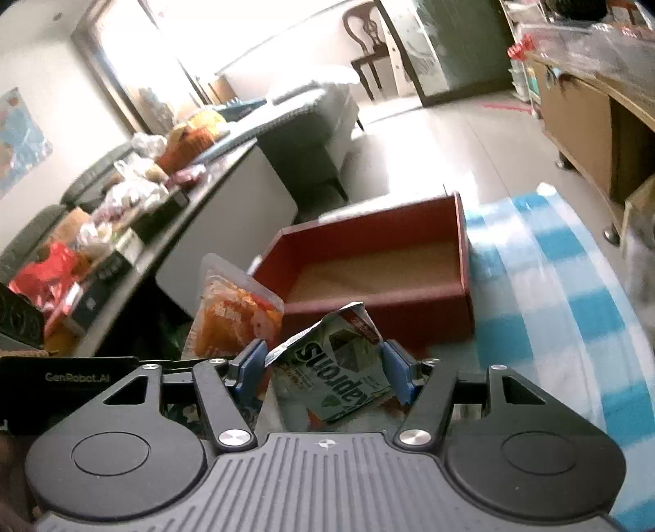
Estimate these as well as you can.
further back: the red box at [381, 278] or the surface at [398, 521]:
red box at [381, 278]
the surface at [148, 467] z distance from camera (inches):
1.6
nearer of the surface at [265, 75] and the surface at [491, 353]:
surface at [491, 353]
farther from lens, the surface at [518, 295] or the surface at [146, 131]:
surface at [146, 131]
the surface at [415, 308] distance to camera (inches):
10.1
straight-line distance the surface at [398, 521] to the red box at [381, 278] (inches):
14.8
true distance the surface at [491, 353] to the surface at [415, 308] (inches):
3.7
